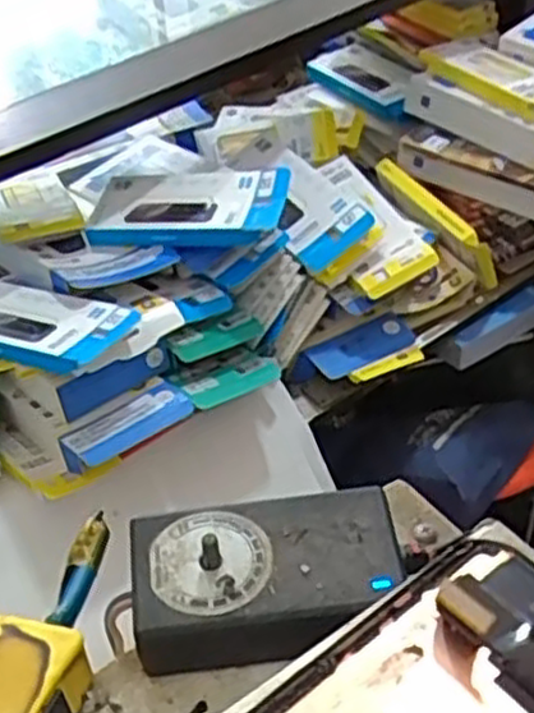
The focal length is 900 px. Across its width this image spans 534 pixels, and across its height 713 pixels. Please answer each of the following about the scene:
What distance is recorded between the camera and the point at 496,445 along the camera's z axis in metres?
1.148

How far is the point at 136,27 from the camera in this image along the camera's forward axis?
1.440m

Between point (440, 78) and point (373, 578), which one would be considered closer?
point (373, 578)

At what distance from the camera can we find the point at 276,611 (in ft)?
0.910

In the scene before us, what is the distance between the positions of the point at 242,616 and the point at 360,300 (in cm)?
75.9

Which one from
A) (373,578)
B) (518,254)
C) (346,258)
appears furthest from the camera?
(518,254)

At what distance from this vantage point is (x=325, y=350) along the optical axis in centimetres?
101.3

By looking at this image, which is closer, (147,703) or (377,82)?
(147,703)

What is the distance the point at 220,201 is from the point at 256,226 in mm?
53

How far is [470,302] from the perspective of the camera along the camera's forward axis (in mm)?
1128

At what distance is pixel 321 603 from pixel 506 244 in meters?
0.931

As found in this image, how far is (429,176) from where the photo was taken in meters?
1.216

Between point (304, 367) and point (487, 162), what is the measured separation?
36.5 cm

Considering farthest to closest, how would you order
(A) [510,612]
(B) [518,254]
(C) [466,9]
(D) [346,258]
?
(C) [466,9] → (B) [518,254] → (D) [346,258] → (A) [510,612]

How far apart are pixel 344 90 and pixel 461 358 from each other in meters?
0.464

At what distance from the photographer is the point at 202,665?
0.954 ft

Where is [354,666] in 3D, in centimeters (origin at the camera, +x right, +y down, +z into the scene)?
(1.6, 5.5, 15.3)

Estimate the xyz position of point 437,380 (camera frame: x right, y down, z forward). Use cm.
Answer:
(22.7, 3.3, 120.1)

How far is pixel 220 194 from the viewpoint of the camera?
96.2 centimetres

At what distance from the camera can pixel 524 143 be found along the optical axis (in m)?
1.134

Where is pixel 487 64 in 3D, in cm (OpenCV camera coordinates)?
(28.7, -37.5, 122.9)

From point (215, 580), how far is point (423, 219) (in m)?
0.932
